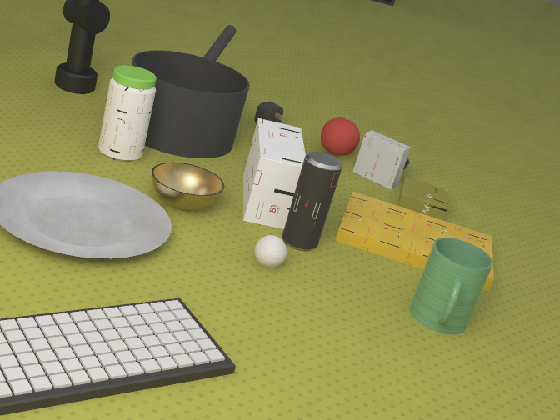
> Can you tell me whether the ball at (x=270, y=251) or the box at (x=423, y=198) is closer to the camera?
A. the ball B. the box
A
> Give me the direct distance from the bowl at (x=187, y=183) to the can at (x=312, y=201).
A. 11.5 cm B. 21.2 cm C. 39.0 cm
B
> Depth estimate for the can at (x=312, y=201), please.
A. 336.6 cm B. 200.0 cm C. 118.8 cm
C
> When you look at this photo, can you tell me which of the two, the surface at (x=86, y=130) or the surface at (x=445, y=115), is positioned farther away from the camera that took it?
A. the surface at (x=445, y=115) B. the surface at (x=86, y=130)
A
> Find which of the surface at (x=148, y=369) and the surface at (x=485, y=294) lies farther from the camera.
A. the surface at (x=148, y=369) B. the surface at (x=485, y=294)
B
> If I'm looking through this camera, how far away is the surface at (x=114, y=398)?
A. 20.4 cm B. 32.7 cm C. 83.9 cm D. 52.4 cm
C
